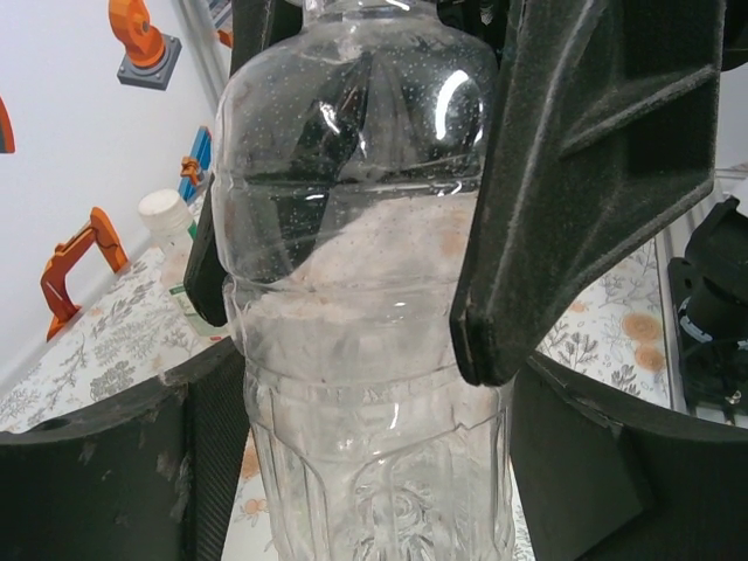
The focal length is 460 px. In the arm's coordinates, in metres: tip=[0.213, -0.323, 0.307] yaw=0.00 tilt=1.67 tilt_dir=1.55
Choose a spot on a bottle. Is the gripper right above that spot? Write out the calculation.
Bottle: at (348, 139)
Spot straight below the gripper: (373, 339)
Offset right in the picture ≈ 0.009 m, after correcting for the viewing angle (in raw pixels, the point is left of the landing spot)
Offset up in the picture ≈ -0.027 m, after correcting for the viewing angle (in raw pixels, the point is above the landing spot)
Picture right, in the arm's axes = (cos(yaw), sin(yaw)) = (cos(0.00), sin(0.00)) = (1.000, 0.000)
Picture up, in the arm's axes = (-sin(yaw), cos(yaw)) = (0.000, 1.000)
Move = offset right × picture right + offset up × picture up = 0.009 × (1.000, 0.000) + (-0.027) × (0.000, 1.000) = (0.009, -0.027) m
Goal = tip + move = (0.213, -0.323) + (0.009, -0.027) = (0.222, -0.350) m
Length of the move = √(0.009² + (-0.027)²) = 0.028 m
Lined up (within 0.02 m)? 0.028 ≥ 0.02, so no
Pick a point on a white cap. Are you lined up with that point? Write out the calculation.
White cap: at (165, 210)
Spot straight below the gripper: (373, 339)
Offset right in the picture ≈ -0.200 m
Offset up in the picture ≈ 0.235 m
Picture right, in the arm's axes = (cos(yaw), sin(yaw)) = (cos(0.00), sin(0.00)) = (1.000, 0.000)
Picture up, in the arm's axes = (-sin(yaw), cos(yaw)) = (0.000, 1.000)
Move = offset right × picture right + offset up × picture up = -0.200 × (1.000, 0.000) + 0.235 × (0.000, 1.000) = (-0.200, 0.235) m
Goal = tip + move = (0.213, -0.323) + (-0.200, 0.235) = (0.013, -0.088) m
Length of the move = √((-0.200)² + 0.235²) = 0.309 m
Lined up (within 0.02 m)? 0.309 ≥ 0.02, so no
